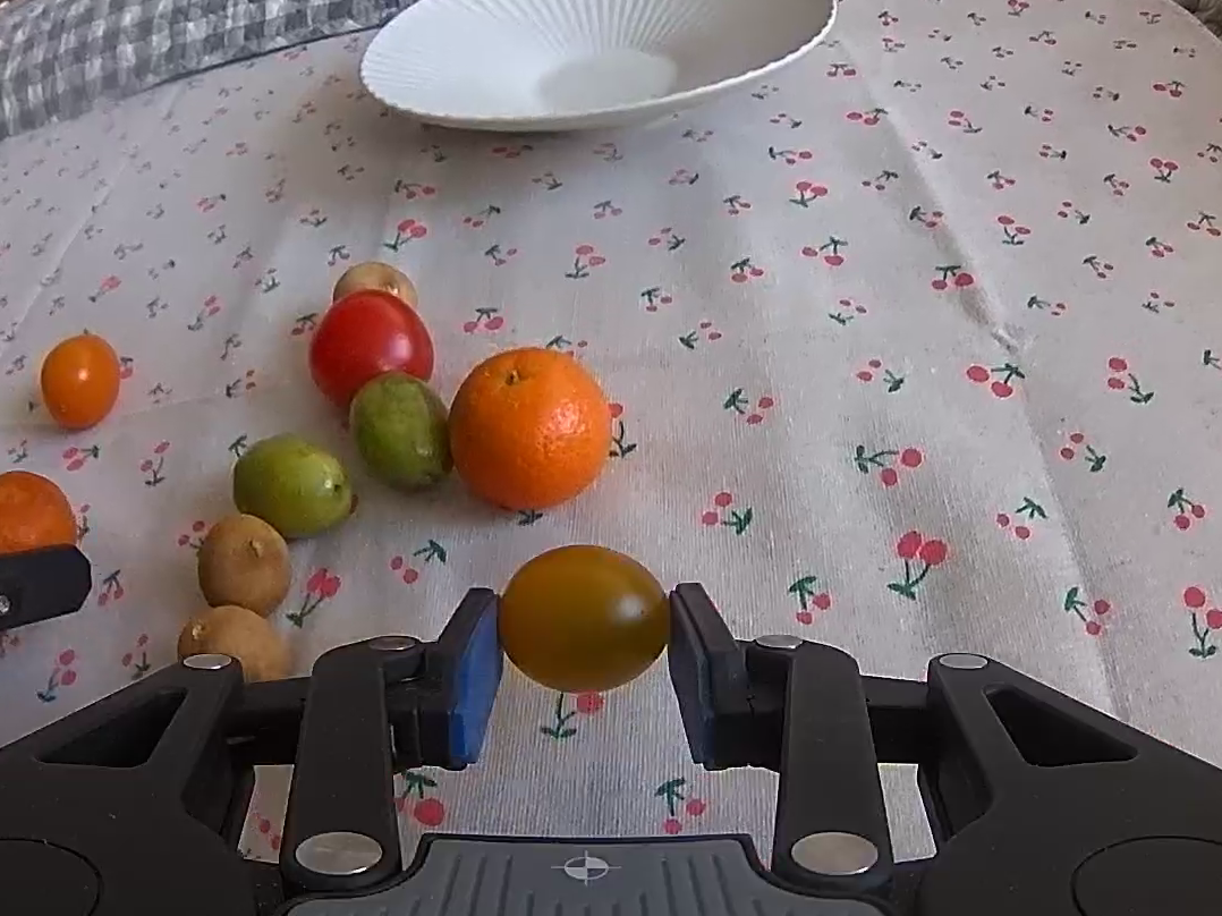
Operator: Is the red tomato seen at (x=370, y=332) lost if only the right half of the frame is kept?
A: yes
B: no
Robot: A
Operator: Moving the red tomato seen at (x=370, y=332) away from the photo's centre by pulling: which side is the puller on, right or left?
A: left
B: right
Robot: A
